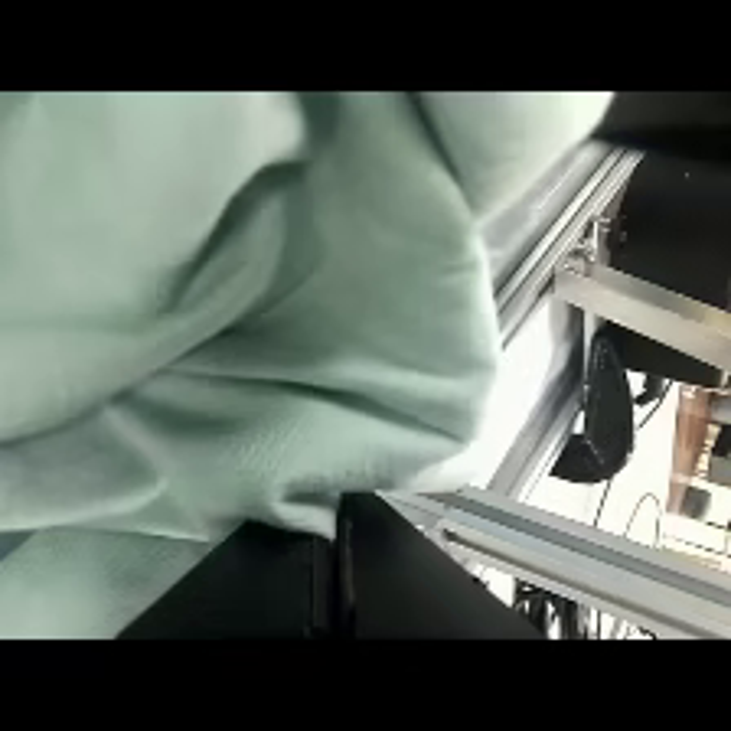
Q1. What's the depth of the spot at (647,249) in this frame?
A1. About 0.517 meters.

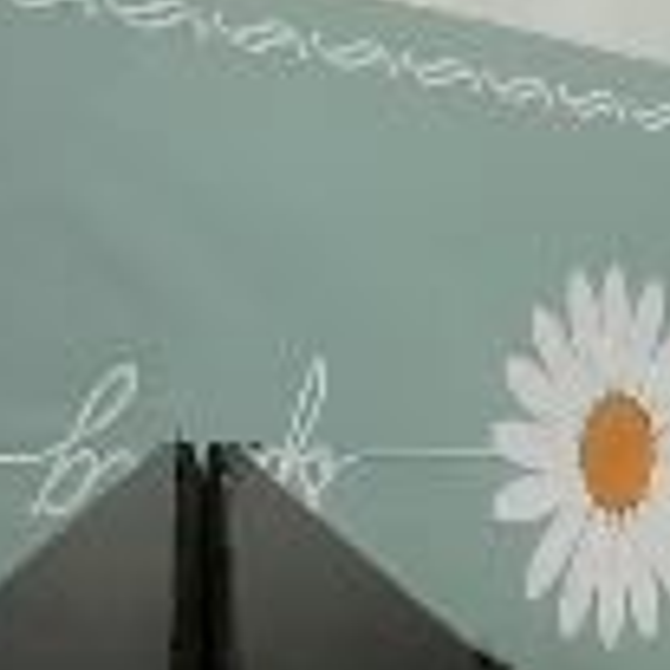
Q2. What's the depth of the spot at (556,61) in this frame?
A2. About 0.510 meters.

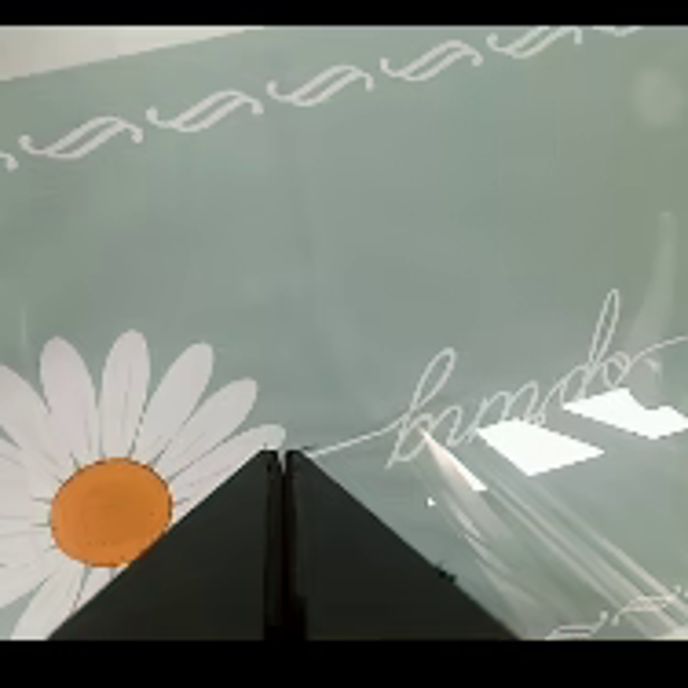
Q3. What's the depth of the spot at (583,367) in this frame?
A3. About 0.324 meters.

